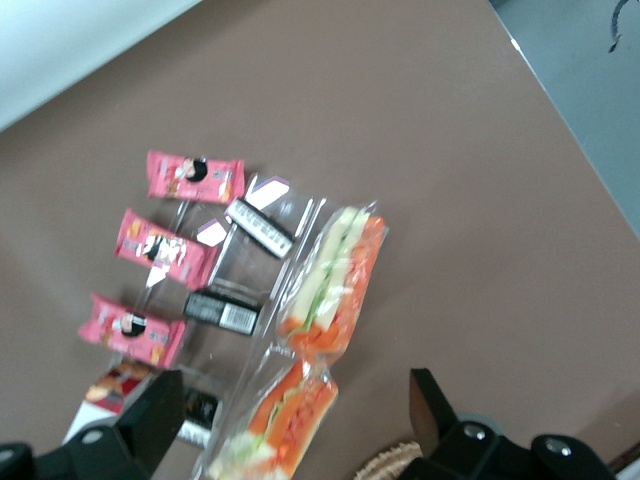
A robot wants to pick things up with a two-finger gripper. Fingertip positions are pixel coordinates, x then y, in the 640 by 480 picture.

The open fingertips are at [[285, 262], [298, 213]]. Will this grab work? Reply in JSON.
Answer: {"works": false, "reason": "blocked"}

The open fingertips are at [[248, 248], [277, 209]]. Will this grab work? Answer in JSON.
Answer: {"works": true}

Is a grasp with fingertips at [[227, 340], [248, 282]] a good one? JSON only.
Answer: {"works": true}

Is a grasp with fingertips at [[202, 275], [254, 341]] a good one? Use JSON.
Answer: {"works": true}

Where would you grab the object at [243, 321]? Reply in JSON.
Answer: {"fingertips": [[220, 331], [235, 284]]}

